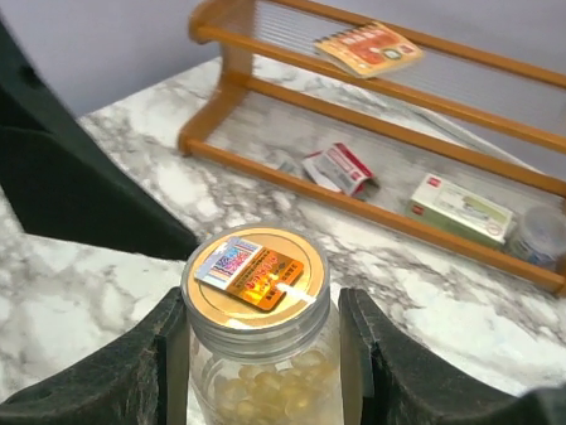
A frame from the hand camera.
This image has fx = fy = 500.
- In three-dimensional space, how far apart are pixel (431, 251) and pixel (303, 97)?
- 30.0 cm.
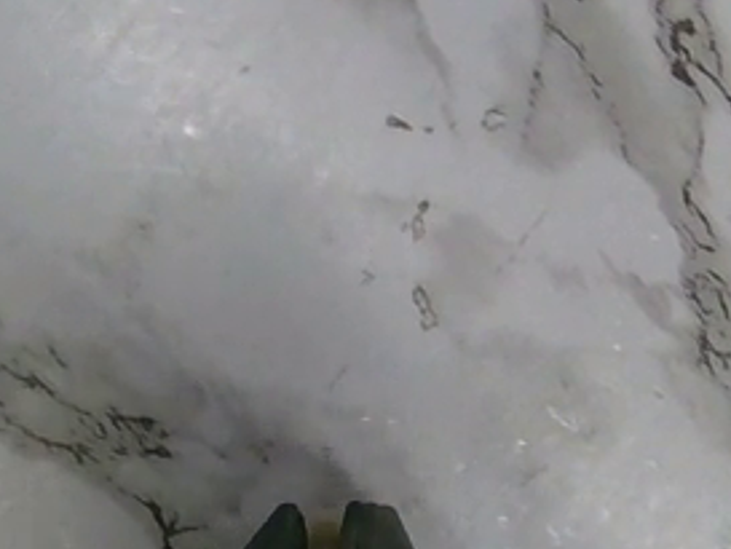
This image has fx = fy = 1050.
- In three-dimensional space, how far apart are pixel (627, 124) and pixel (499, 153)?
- 2.0 cm.
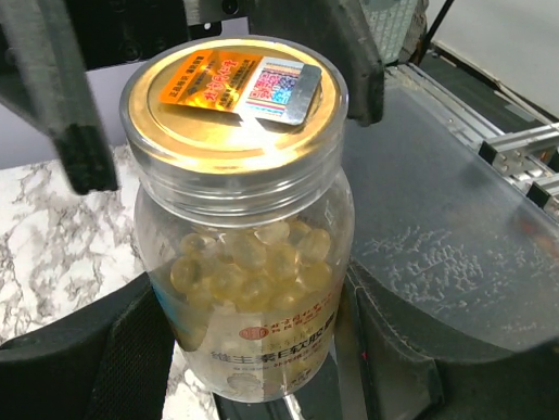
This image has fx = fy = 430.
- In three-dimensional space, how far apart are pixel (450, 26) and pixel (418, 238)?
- 253.1 cm.
